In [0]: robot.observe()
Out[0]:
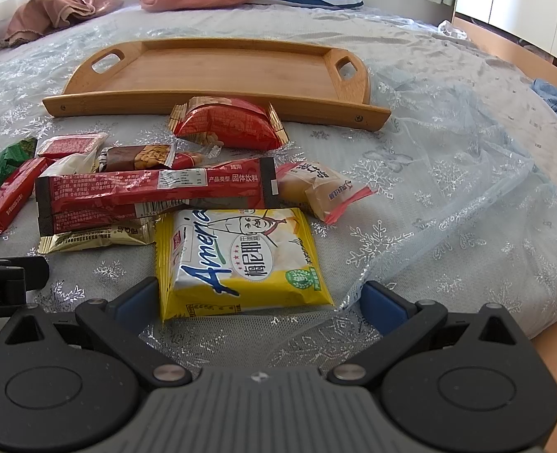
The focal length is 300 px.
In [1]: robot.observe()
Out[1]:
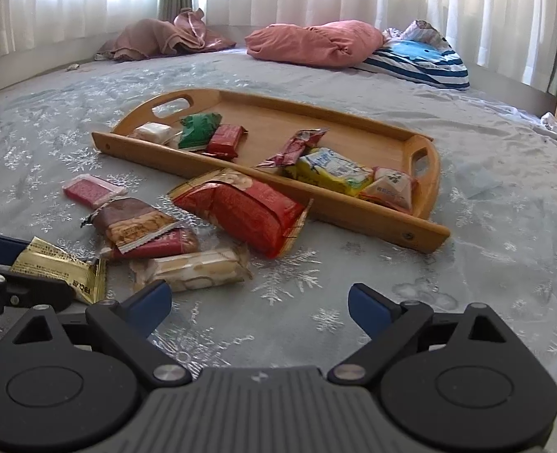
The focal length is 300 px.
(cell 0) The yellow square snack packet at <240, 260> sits 5.5 in from the camera.
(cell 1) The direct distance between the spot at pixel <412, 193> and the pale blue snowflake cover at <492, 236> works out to 3.4 in.
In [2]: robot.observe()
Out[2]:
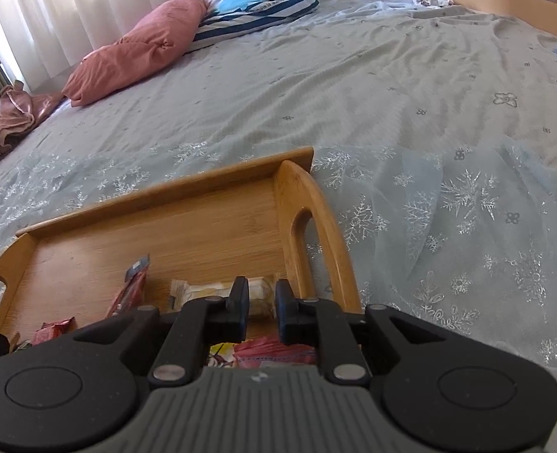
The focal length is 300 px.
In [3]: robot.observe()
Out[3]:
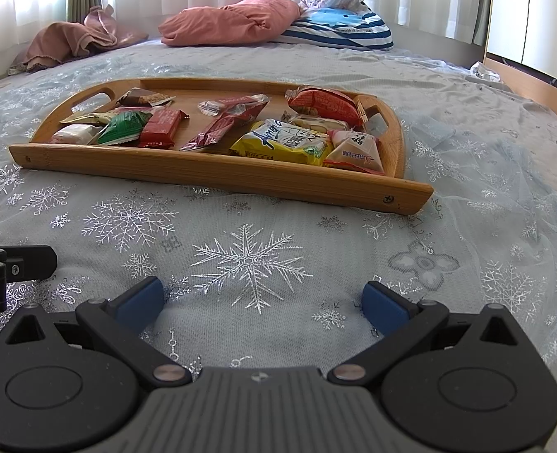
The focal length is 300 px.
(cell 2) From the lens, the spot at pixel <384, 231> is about 7.8 in away.
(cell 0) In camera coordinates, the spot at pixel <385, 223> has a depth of 7.4 in.
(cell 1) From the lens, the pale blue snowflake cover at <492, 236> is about 9.1 in away.
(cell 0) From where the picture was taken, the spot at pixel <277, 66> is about 15.1 in away.
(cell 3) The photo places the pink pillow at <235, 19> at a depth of 35.4 in.
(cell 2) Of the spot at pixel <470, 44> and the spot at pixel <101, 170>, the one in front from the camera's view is the spot at pixel <101, 170>.
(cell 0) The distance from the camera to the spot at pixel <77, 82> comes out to 11.2 in.
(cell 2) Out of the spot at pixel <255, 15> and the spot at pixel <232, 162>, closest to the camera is the spot at pixel <232, 162>.
